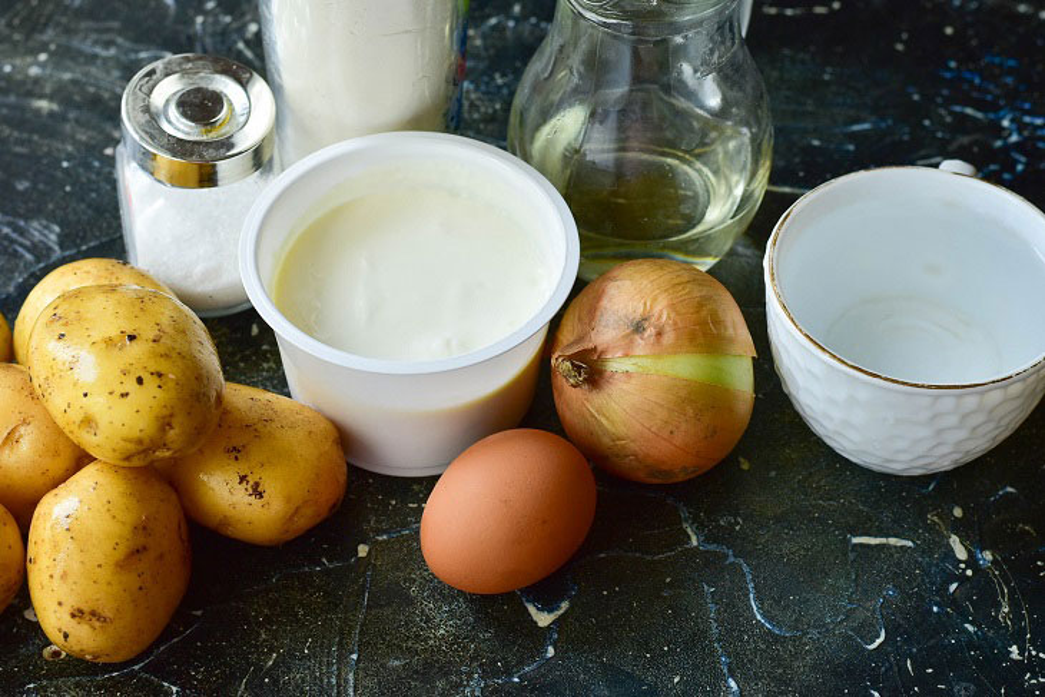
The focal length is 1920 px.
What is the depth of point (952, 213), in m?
0.64
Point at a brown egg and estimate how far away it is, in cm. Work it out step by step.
Location: (508, 511)
Edges: (431, 568), (583, 455)
Apparent size = sqrt((583 - 431)^2 + (568 - 455)^2) = 189 px
True size: about 5.7 cm
Depth = focal length * true size / apparent size = 1920 * 5.7 / 189 = 57.9 cm
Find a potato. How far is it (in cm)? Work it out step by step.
Location: (108, 561)
Edges: (92, 660), (123, 467)
Apparent size = sqrt((123 - 92)^2 + (660 - 467)^2) = 195 px
True size: about 5.7 cm
Depth = focal length * true size / apparent size = 1920 * 5.7 / 195 = 56.1 cm
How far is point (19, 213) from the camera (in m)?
0.69
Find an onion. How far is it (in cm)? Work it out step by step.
Location: (654, 371)
Edges: (646, 259), (660, 483)
Apparent size = sqrt((660 - 646)^2 + (483 - 259)^2) = 224 px
True size: about 7.0 cm
Depth = focal length * true size / apparent size = 1920 * 7.0 / 224 = 60.0 cm
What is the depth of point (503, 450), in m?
0.58
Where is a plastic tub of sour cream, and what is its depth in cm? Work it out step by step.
Location: (411, 291)
Edges: (388, 133), (437, 471)
Apparent size = sqrt((437 - 388)^2 + (471 - 133)^2) = 342 px
True size: about 11.1 cm
Depth = focal length * true size / apparent size = 1920 * 11.1 / 342 = 62.3 cm
